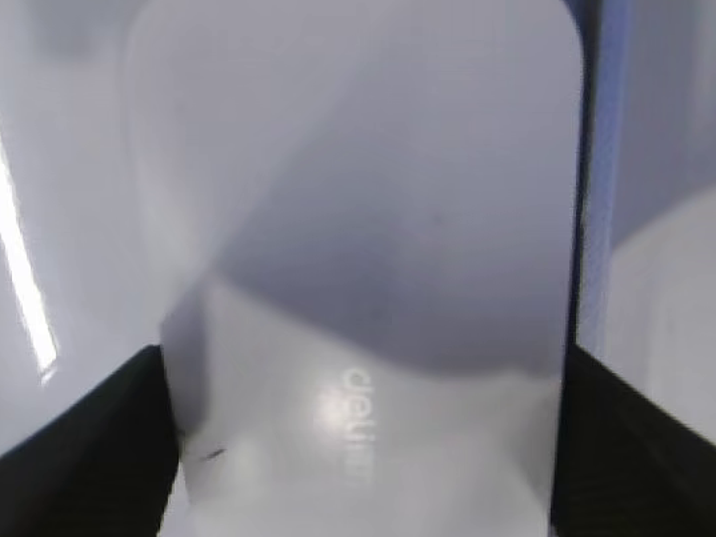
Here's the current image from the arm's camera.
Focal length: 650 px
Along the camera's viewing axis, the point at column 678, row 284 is 14 centimeters out.
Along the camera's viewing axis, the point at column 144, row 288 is 14 centimeters out.
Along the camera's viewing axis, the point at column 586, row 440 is 10 centimeters out.
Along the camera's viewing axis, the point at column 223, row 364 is 10 centimeters out.
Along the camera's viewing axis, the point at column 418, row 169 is 9 centimeters out.
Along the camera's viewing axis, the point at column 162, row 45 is 9 centimeters out.
